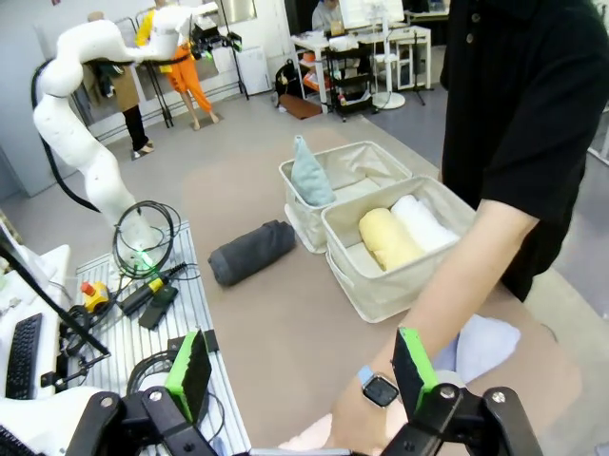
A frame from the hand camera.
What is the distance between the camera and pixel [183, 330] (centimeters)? roughly 88.0 centimeters
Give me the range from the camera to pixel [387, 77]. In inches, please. roughly 124.6 inches
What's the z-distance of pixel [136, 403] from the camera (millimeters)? roughly 93 millimeters
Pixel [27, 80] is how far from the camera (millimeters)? roughly 2660 millimeters
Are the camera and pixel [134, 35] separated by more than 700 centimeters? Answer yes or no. no
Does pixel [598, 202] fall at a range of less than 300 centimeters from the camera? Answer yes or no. yes
